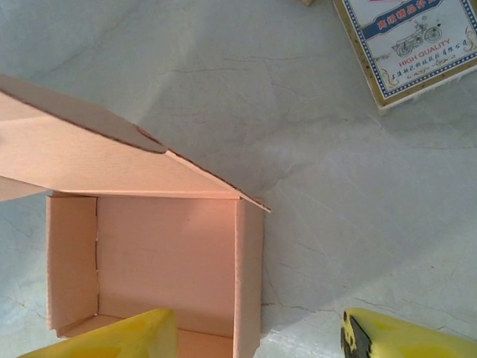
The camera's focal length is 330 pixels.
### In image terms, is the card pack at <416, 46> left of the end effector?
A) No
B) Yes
A

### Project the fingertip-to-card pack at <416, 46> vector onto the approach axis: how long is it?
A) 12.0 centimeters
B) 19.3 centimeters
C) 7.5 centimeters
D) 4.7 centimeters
A

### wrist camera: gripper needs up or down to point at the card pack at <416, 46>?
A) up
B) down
A

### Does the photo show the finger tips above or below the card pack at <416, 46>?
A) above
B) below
B

